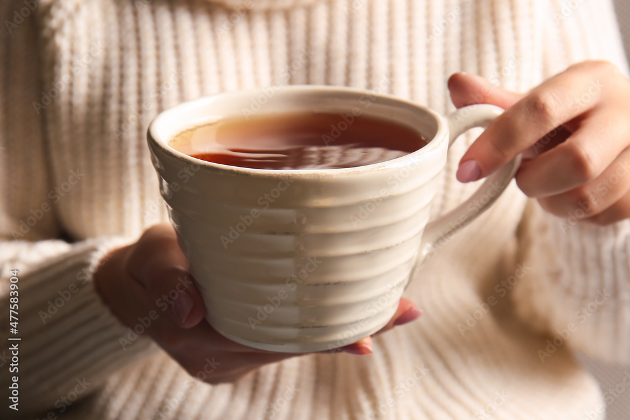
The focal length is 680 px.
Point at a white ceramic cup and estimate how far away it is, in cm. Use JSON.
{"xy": [311, 219], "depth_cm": 20.8}
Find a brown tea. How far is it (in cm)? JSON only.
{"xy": [298, 141], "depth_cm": 27.2}
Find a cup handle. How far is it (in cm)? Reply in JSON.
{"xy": [479, 196], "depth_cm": 26.2}
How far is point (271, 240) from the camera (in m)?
0.212
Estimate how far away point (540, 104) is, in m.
0.265
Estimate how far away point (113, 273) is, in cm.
34.6
